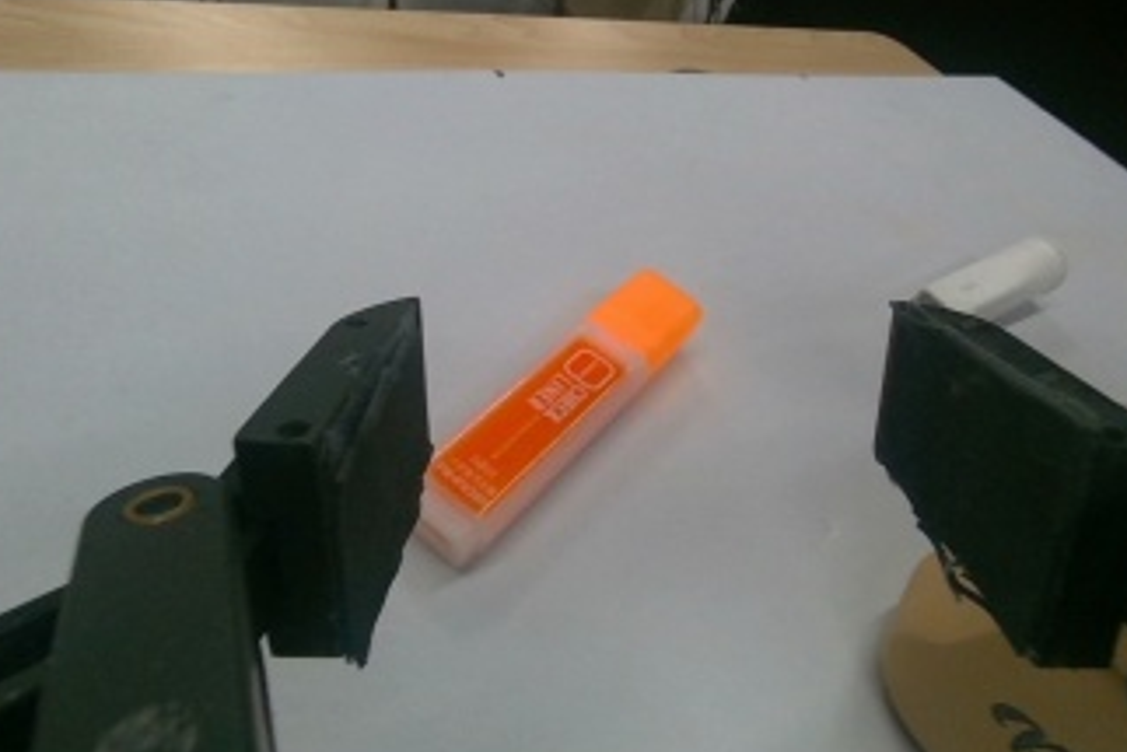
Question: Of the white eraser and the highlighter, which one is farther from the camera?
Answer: The white eraser sits farther back.

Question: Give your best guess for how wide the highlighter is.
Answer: It's about 0.023 meters across.

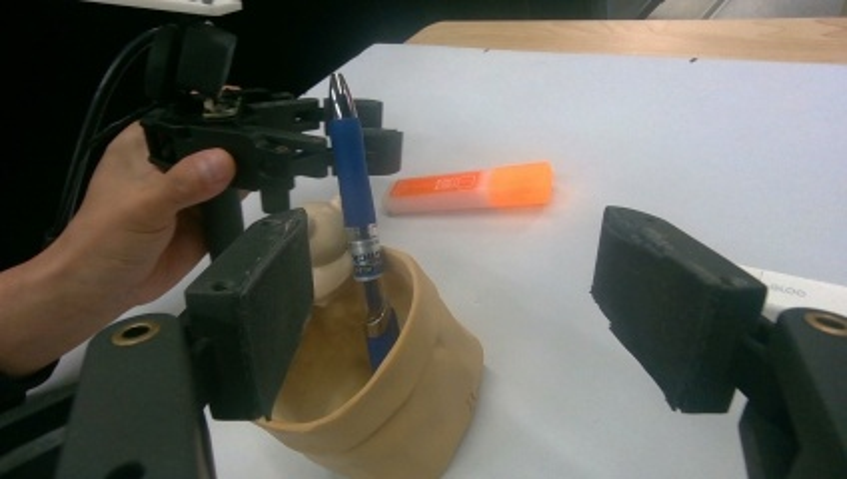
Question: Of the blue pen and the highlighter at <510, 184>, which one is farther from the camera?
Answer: The highlighter sits farther back.

